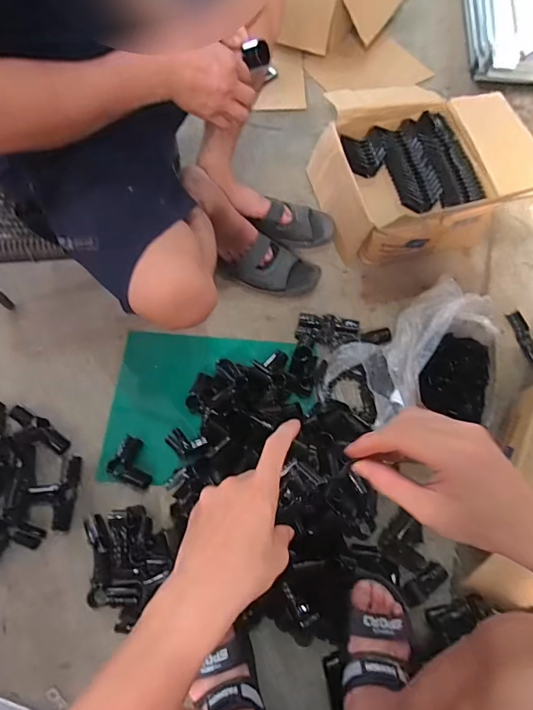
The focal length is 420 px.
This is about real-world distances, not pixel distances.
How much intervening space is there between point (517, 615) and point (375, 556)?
1.112ft

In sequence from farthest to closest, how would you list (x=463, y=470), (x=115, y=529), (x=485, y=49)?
(x=485, y=49)
(x=115, y=529)
(x=463, y=470)

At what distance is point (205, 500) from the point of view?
13.33 inches

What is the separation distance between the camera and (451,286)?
835mm

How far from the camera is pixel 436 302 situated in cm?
80.7

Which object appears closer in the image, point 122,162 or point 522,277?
point 122,162

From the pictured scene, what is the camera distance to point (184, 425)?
83.8cm

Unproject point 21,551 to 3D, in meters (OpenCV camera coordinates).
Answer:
(-0.426, 0.343, 0.720)

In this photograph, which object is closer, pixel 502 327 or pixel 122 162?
pixel 122 162

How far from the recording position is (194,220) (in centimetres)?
64.3

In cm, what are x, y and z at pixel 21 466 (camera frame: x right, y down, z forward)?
(-44.5, 20.4, 76.0)

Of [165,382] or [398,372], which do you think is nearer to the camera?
[398,372]

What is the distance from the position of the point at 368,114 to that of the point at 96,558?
3.461 ft

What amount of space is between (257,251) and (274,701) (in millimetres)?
828

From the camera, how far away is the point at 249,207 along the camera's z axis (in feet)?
3.094

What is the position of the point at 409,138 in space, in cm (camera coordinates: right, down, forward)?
(32.4, -48.8, 97.9)

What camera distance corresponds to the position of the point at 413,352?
2.544ft

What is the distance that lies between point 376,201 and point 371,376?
0.411 meters

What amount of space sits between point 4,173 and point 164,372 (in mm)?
425

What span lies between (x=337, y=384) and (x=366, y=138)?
0.580m

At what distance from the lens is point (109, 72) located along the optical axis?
1.731 feet

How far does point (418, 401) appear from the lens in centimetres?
74.6

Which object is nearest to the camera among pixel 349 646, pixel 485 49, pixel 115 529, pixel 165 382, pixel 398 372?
pixel 349 646
